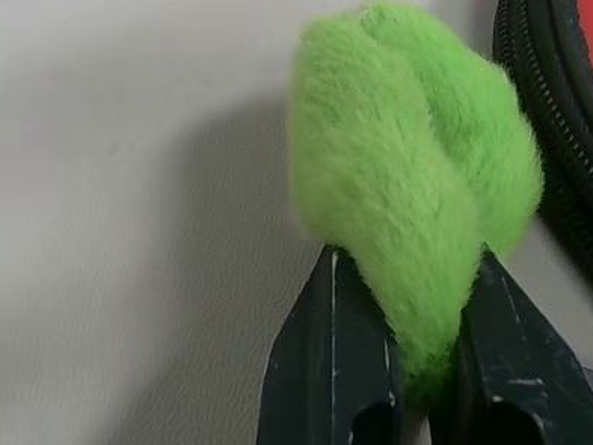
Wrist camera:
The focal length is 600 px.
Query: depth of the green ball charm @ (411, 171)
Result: roughly 7.0 cm
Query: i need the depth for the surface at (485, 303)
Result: roughly 6.7 cm
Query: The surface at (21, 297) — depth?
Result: roughly 10.2 cm
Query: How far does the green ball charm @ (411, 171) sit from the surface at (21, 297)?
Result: roughly 7.0 cm
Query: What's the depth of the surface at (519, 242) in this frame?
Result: roughly 10.5 cm
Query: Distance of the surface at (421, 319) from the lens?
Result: roughly 6.5 cm
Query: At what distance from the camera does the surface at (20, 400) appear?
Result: roughly 9.5 cm
